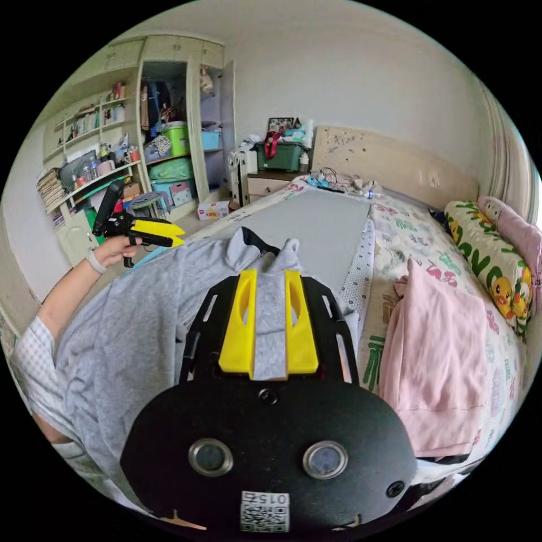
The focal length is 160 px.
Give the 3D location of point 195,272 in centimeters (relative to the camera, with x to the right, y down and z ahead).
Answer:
(-20.5, -0.1, 41.2)

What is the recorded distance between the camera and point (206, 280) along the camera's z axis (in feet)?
1.274

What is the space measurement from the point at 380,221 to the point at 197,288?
963 millimetres

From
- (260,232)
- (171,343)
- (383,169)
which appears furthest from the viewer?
(383,169)

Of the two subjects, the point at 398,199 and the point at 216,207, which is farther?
the point at 216,207

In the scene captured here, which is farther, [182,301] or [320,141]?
[320,141]

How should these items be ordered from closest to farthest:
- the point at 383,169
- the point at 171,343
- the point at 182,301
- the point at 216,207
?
the point at 171,343, the point at 182,301, the point at 383,169, the point at 216,207

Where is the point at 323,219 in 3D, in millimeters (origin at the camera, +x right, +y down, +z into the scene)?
(251, -246, 694)

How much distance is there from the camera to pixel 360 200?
1038mm

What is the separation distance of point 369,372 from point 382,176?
6.726ft

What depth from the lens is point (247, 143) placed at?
1.574 metres

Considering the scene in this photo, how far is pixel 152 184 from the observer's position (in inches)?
63.21

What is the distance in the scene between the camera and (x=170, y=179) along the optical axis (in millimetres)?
1739

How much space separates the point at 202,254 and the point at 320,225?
484 millimetres

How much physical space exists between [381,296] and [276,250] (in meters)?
0.322

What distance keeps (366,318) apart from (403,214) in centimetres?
113.8

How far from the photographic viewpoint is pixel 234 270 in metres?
0.406

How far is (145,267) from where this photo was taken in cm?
41.9

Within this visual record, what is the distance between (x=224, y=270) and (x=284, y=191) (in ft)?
3.238

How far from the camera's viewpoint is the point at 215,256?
456 millimetres

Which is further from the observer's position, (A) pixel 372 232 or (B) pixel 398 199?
(B) pixel 398 199

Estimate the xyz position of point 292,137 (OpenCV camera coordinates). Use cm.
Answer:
(25.4, -151.5, 139.2)

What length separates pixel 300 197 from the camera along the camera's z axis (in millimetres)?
984
